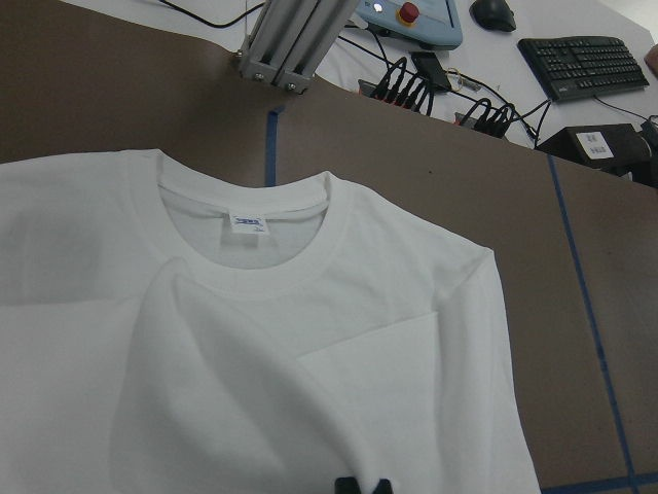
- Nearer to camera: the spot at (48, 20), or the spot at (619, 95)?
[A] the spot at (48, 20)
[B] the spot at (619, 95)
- [A]
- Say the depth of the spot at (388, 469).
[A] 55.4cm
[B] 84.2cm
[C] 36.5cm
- [C]
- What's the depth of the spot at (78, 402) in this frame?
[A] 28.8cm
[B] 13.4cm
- [A]
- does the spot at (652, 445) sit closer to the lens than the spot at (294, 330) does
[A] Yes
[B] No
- [B]
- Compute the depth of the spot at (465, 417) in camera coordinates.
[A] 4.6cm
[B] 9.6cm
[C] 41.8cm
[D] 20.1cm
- [C]
